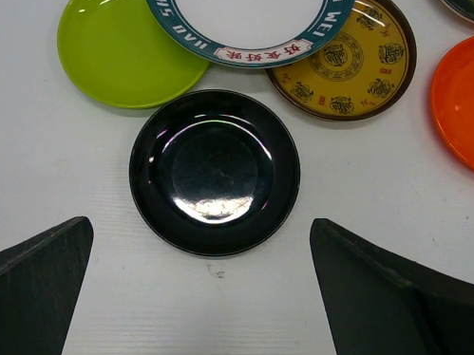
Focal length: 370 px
Toward the lime-green plate seen at (119,45), does the black plate seen at (214,173) need to move up or down in the image? up
Where the brown-and-yellow plate seen at (351,68) is the reference, is the black plate seen at (214,173) right or left of it in the photo? left
To be horizontally centred in the wrist-camera photo, does the lime-green plate seen at (119,45) need to move right or left? right
Starting from the brown-and-yellow plate seen at (351,68), which way in the image do you go to reach the black plate seen at (214,173): up or down? down
